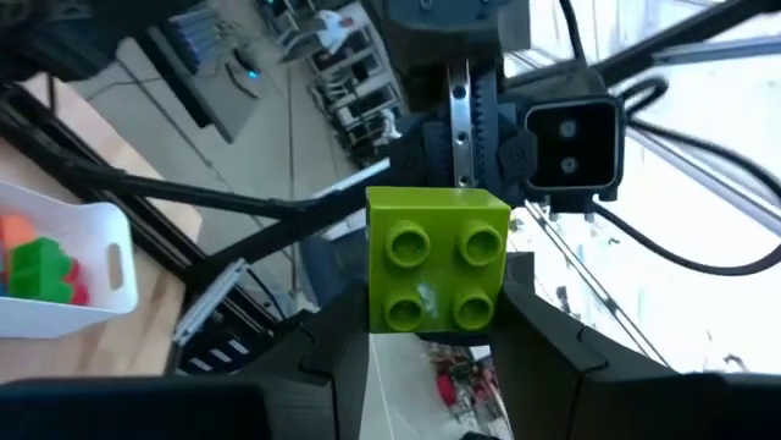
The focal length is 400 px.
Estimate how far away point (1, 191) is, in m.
0.394
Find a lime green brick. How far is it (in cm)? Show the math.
Position in the image: (437, 226)
Opposite edges: (438, 188), (438, 330)
Apparent span = 330 - 188 = 142 px
Physical span ~ 3.4 cm
Distance = focal length * physical span / apparent span = 400 * 3.4 / 142 = 9.6 cm
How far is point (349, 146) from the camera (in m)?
5.385
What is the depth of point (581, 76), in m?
0.253
